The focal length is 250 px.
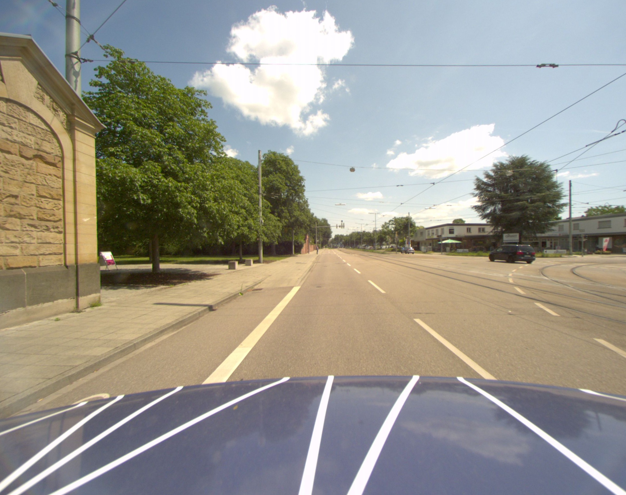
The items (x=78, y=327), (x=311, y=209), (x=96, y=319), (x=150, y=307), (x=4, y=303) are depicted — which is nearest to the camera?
(x=4, y=303)

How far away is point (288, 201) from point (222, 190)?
76.9ft

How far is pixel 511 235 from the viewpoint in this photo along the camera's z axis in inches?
1756

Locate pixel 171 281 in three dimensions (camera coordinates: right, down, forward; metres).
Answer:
(-6.17, 1.51, 11.62)

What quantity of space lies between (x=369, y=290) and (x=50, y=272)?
8.22m

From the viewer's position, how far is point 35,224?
17.9ft

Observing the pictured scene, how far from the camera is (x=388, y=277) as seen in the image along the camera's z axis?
40.5 feet

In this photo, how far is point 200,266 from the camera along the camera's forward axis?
20902 millimetres

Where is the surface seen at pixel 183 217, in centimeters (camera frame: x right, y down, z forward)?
(-448, -104, 920)

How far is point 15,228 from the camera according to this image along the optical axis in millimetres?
5149

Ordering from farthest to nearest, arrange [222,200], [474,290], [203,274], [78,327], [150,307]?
[203,274], [222,200], [474,290], [150,307], [78,327]

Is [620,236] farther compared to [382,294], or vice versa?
[620,236]

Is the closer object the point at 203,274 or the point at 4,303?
the point at 4,303

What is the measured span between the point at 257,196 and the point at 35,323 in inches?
703

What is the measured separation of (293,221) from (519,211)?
38.6 metres

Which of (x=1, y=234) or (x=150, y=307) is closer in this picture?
(x=1, y=234)

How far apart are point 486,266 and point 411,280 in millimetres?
10989

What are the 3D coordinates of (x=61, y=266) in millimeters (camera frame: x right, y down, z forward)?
(-5444, 424, 5917)

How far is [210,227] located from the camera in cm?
1184

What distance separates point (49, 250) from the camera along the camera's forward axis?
224 inches

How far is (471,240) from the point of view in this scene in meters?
55.4

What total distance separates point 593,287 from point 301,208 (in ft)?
104

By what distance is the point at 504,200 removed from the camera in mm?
42778
